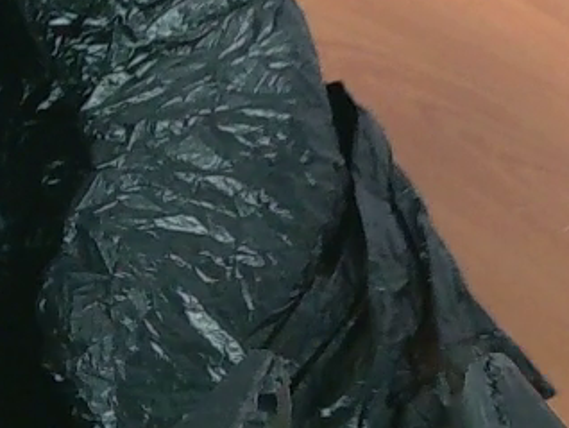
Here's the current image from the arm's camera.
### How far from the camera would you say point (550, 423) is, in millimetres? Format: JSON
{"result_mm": 70}

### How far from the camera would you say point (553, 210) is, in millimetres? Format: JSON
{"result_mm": 465}

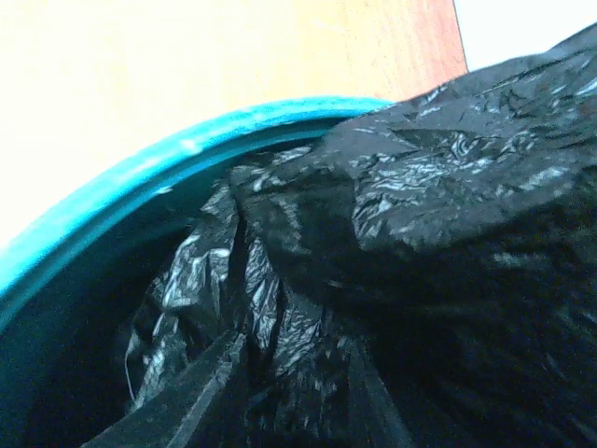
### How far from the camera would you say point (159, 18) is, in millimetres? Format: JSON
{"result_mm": 361}

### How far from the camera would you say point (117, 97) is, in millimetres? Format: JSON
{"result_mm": 331}

